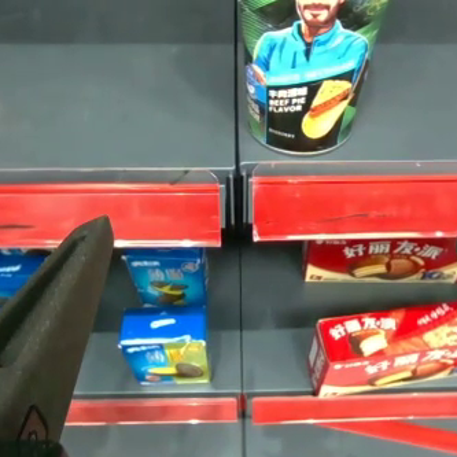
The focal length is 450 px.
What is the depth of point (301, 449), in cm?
62.9
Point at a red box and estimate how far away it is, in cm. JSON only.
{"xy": [400, 347], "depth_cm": 48.4}
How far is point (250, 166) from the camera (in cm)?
25.6
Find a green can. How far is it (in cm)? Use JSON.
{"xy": [308, 36], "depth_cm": 20.4}
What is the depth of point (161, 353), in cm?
48.4
